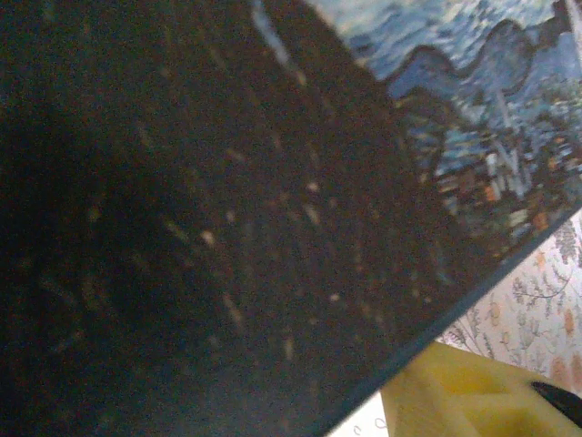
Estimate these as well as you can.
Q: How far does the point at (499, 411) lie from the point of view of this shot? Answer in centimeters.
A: 5.6
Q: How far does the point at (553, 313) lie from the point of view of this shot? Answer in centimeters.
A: 26.7
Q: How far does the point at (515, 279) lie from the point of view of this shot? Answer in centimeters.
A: 23.4
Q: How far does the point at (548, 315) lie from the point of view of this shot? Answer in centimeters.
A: 26.0
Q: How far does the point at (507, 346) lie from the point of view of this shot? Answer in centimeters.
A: 21.5
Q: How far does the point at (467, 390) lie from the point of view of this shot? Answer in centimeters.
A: 6.5
